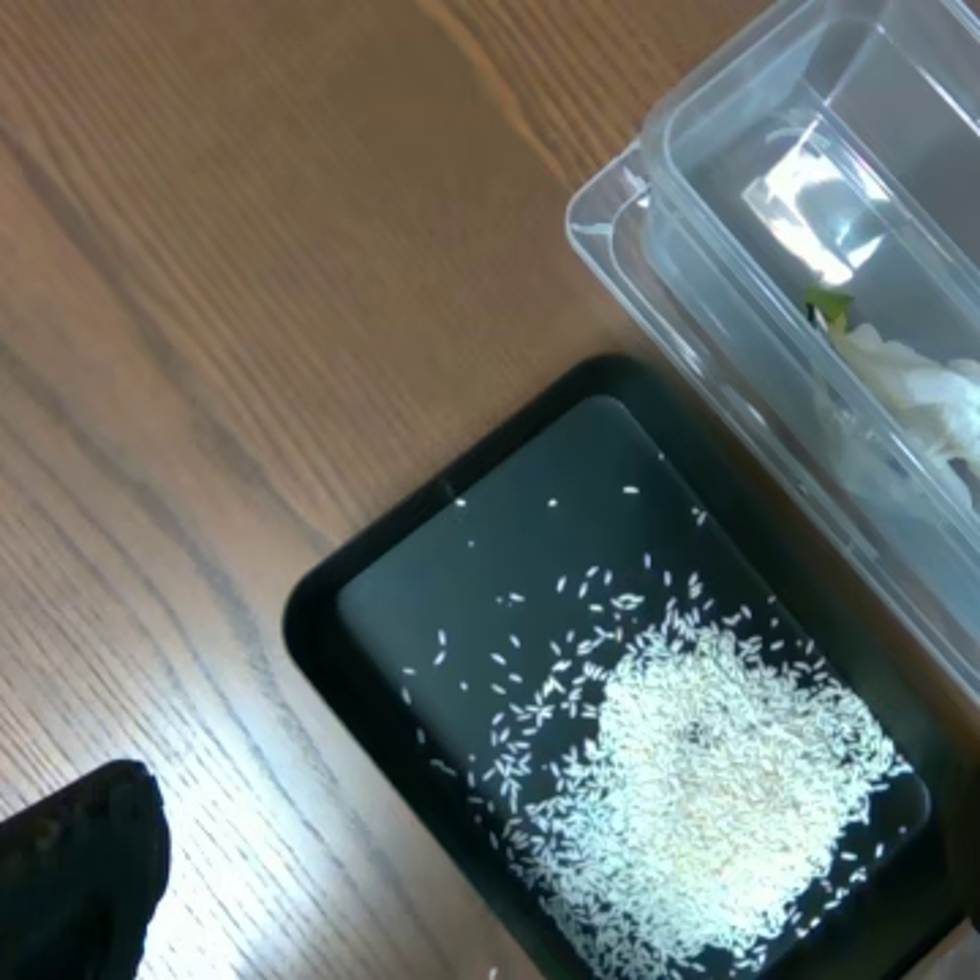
### Please say distance from gripper finger tip until the black tray at column 594, row 488. Round it. Use a full sentence.
Distance from the claw tips to the black tray at column 594, row 488 is estimated at 12 inches.

